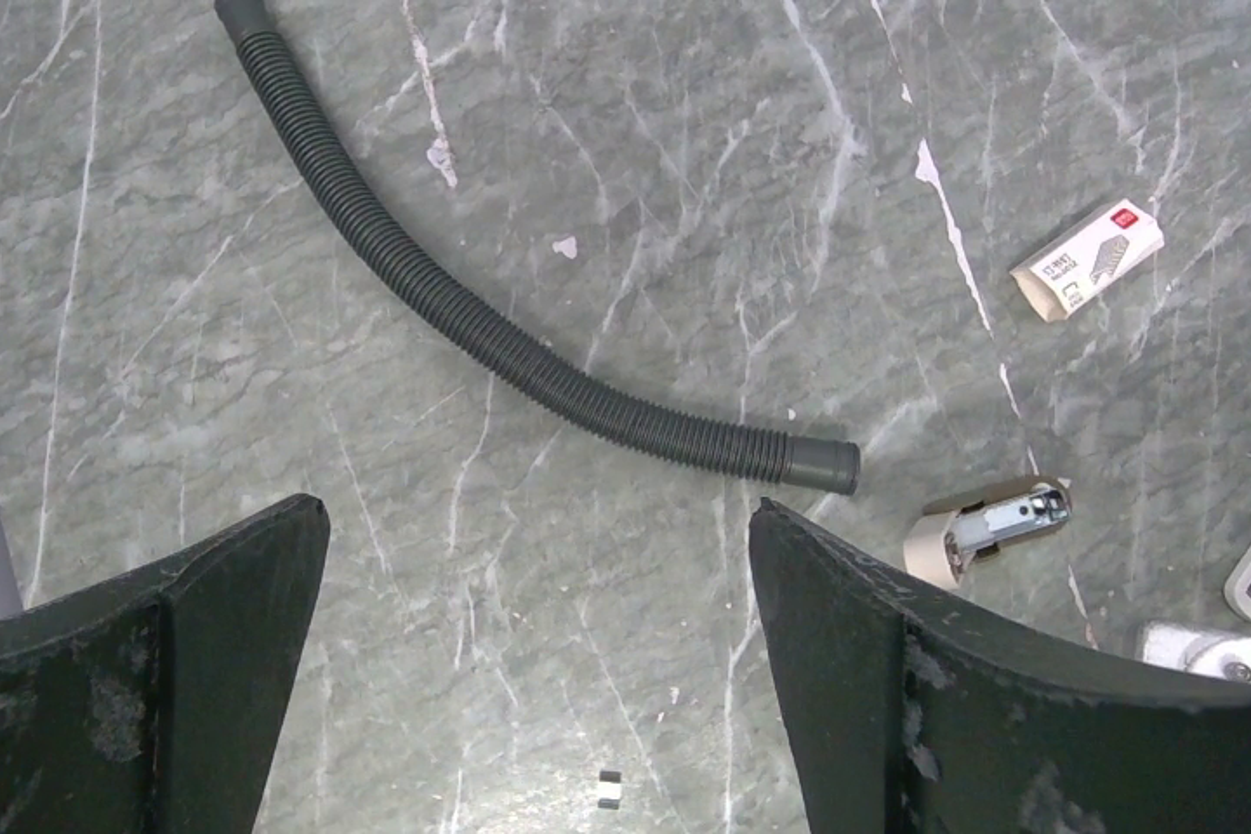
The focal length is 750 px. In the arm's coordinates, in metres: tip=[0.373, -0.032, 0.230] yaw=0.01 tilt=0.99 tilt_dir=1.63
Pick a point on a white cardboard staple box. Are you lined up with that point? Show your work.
White cardboard staple box: at (1116, 238)
Going straight down, the gripper lands at: (588, 502)
Gap right in the image ≈ 0.236 m
Gap up in the image ≈ 0.119 m
Image right, in the arm's axes = (cos(yaw), sin(yaw)) = (cos(0.01), sin(0.01)) = (1.000, 0.010)
Image up, in the arm's axes = (-sin(yaw), cos(yaw)) = (-0.010, 1.000)
Move = gap right * image right + gap up * image up = 0.236 * (1.000, 0.010) + 0.119 * (-0.010, 1.000) = (0.235, 0.121) m
Target = tip + move = (0.373, -0.032) + (0.235, 0.121) = (0.608, 0.089) m
Length of the move = sqrt(0.235^2 + 0.121^2) = 0.264 m
Lined up (within 0.02 m)? 0.264 >= 0.02, so no
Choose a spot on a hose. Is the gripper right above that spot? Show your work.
Hose: at (721, 447)
Going straight down, the gripper lands at: (588, 502)
Gap right in the image ≈ 0.061 m
Gap up in the image ≈ 0.025 m
Image right, in the arm's axes = (cos(yaw), sin(yaw)) = (cos(0.01), sin(0.01)) = (1.000, 0.010)
Image up, in the arm's axes = (-sin(yaw), cos(yaw)) = (-0.010, 1.000)
Move = gap right * image right + gap up * image up = 0.061 * (1.000, 0.010) + 0.025 * (-0.010, 1.000) = (0.061, 0.026) m
Target = tip + move = (0.373, -0.032) + (0.061, 0.026) = (0.434, -0.006) m
Length of the move = sqrt(0.061^2 + 0.026^2) = 0.066 m
Lined up (within 0.02 m)? 0.066 >= 0.02, so no
